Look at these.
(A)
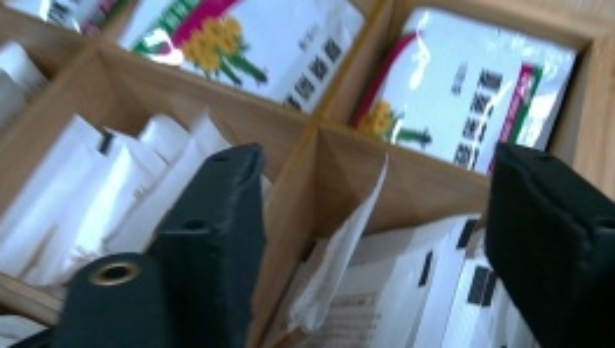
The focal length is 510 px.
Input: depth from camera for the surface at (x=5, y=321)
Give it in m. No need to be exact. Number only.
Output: 0.13
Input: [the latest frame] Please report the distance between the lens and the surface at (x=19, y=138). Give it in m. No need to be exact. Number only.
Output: 0.14
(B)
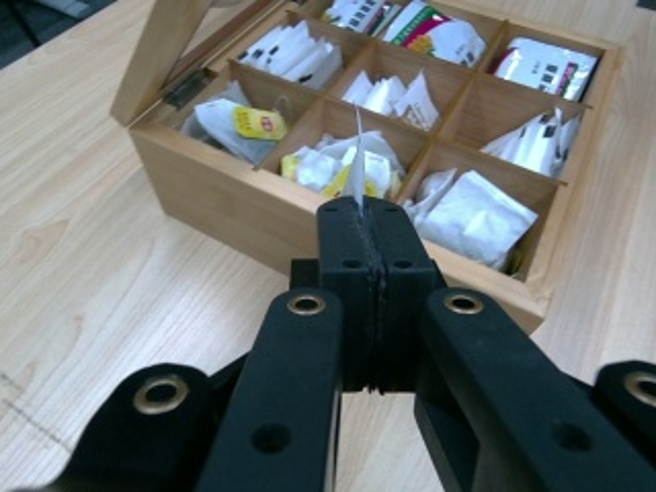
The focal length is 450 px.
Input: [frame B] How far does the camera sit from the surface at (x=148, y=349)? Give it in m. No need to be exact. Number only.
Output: 0.25
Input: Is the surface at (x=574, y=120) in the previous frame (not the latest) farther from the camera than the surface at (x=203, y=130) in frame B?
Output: Nope
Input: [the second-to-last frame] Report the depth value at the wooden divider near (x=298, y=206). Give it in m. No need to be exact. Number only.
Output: 0.14
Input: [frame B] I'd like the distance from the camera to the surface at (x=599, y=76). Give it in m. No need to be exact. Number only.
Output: 0.28
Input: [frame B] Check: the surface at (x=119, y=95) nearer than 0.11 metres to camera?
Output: Nope
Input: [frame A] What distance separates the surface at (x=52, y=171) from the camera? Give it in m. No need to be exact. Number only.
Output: 0.15
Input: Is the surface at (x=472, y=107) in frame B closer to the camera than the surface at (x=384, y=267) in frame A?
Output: Nope
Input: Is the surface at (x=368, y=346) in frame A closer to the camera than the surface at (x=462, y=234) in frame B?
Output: Yep
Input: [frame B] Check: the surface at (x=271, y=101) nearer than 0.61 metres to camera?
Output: Yep
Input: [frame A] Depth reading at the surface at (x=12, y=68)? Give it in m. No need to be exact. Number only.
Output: 0.16
